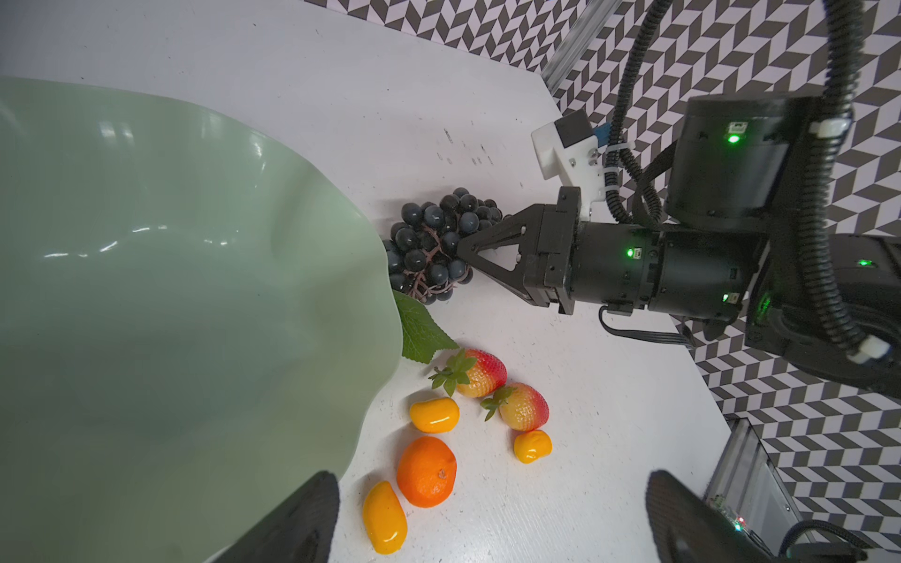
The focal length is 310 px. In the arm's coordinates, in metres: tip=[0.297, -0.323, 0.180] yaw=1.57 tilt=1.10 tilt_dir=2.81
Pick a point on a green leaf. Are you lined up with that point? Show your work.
Green leaf: at (427, 338)
Going straight down, the gripper lands at: (349, 485)
Gap right in the image ≈ 0.036 m
Gap up in the image ≈ 0.094 m
Image right, in the arm's axes = (cos(yaw), sin(yaw)) = (cos(1.57), sin(1.57)) = (0.001, 1.000)
Image up, in the arm's axes = (-sin(yaw), cos(yaw)) = (-1.000, 0.001)
Move = gap right × image right + gap up × image up = 0.036 × (0.001, 1.000) + 0.094 × (-1.000, 0.001) = (-0.094, 0.036) m
Goal = tip + move = (0.297, -0.323) + (-0.094, 0.036) = (0.203, -0.287) m
Length of the move = √((-0.094)² + 0.036²) = 0.101 m
Lined up (within 0.02 m)? 0.101 ≥ 0.02, so no
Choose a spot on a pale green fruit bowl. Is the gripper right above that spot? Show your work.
Pale green fruit bowl: at (202, 323)
Going straight down, the gripper lands at: (349, 485)
Gap right in the image ≈ -0.103 m
Gap up in the image ≈ 0.077 m
Image right, in the arm's axes = (cos(yaw), sin(yaw)) = (cos(1.57), sin(1.57)) = (0.001, 1.000)
Image up, in the arm's axes = (-sin(yaw), cos(yaw)) = (-1.000, 0.001)
Move = gap right × image right + gap up × image up = -0.103 × (0.001, 1.000) + 0.077 × (-1.000, 0.001) = (-0.077, -0.103) m
Goal = tip + move = (0.297, -0.323) + (-0.077, -0.103) = (0.220, -0.426) m
Length of the move = √((-0.077)² + (-0.103)²) = 0.129 m
Lined up (within 0.02 m)? 0.129 ≥ 0.02, so no
